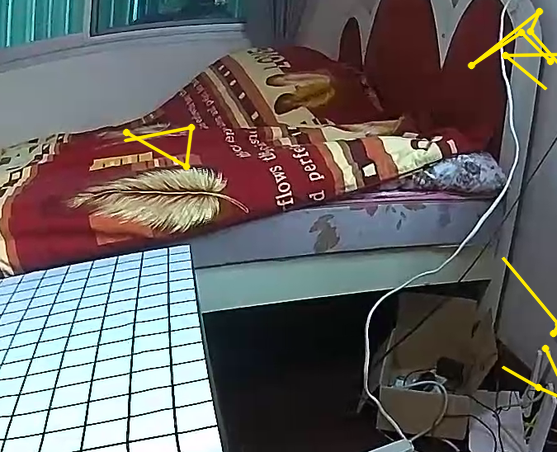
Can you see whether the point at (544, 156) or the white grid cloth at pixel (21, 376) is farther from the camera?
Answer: I think the point at (544, 156).
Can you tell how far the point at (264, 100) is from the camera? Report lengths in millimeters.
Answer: That's 1697 millimeters.
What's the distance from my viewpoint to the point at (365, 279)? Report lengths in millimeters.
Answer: It's roughly 1075 millimeters from the lens.
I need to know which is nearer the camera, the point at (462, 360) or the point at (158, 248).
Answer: Should be the point at (158, 248).
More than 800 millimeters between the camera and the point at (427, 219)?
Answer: yes
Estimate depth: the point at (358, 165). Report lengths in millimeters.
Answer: Looks like 1013 millimeters.
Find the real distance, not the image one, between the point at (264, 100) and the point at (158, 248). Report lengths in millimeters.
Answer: 917 millimeters or so.
